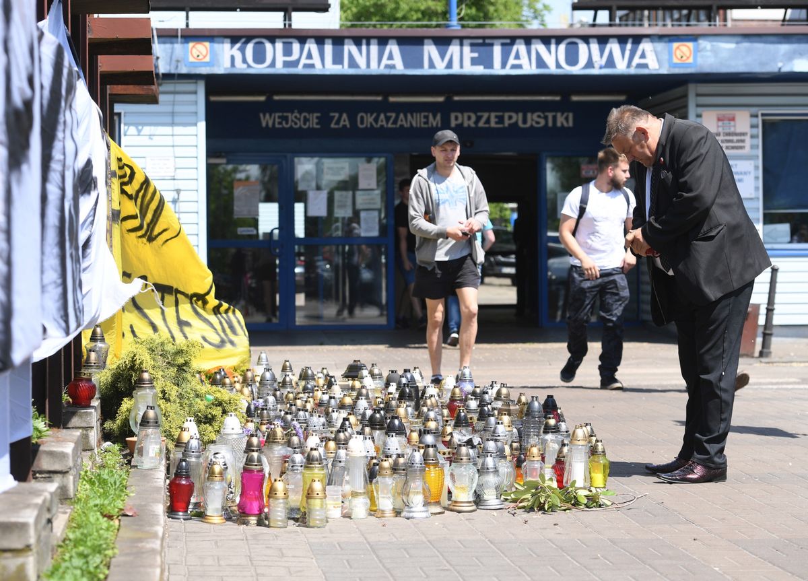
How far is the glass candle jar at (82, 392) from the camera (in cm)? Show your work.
Endpoints: (81, 372), (81, 407)
Real size ≈ 17.3 cm
Size in pixels = 407 − 372 = 35 px
Focal length ≈ 1160 px
Distance from the camera = focal length × real size / size in pixels = 1160 × 17.3 / 35 = 573.4 cm
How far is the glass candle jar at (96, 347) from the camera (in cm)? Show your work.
Endpoints: (91, 331), (105, 367)
Real size ≈ 22.9 cm
Size in pixels = √((105 − 91)² + (367 − 331)²) = 39 px
Distance from the camera = focal length × real size / size in pixels = 1160 × 22.9 / 39 = 681.1 cm
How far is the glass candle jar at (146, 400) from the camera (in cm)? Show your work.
Endpoints: (144, 369), (136, 434)
Real size ≈ 34.3 cm
Size in pixels = √((144 − 136)² + (434 − 369)²) = 65 px
Distance from the camera = focal length × real size / size in pixels = 1160 × 34.3 / 65 = 612.1 cm
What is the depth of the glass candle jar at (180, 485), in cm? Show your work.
Endpoints: (183, 458), (179, 519)
Real size ≈ 28.8 cm
Size in pixels = √((183 − 179)² + (519 − 458)²) = 61 px
Distance from the camera = focal length × real size / size in pixels = 1160 × 28.8 / 61 = 547.7 cm
